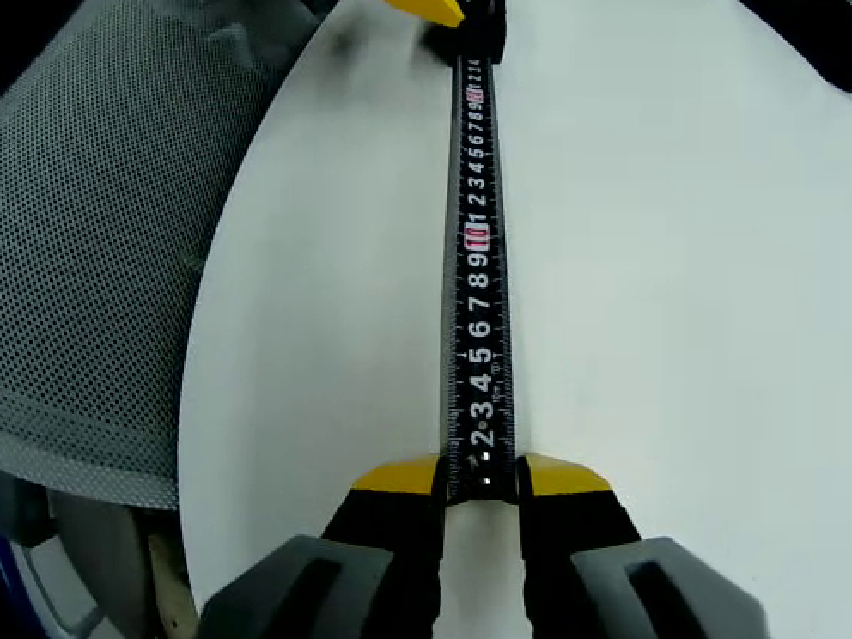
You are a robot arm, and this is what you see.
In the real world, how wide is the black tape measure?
about 2.4 cm
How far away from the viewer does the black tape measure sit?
about 13.6 cm
